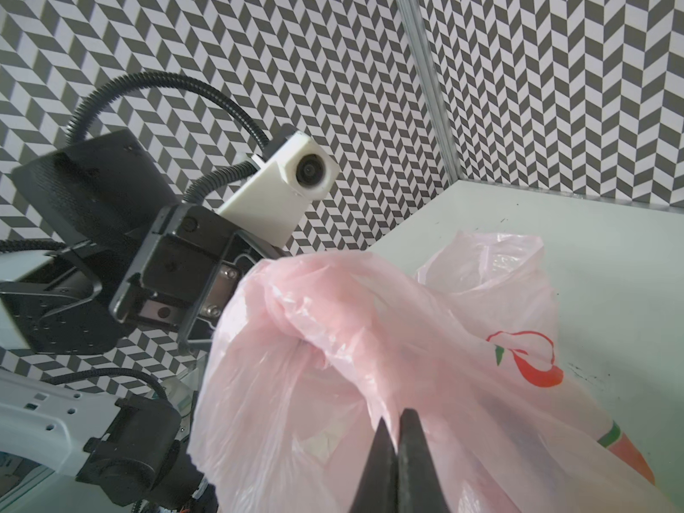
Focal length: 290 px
- distance camera to point (51, 298): 23 cm
- measured depth of point (194, 126): 57 cm
- point (94, 476) camera distance: 33 cm
- z offset point (81, 454) from point (636, 312): 5 cm
- camera depth of point (334, 322): 10 cm
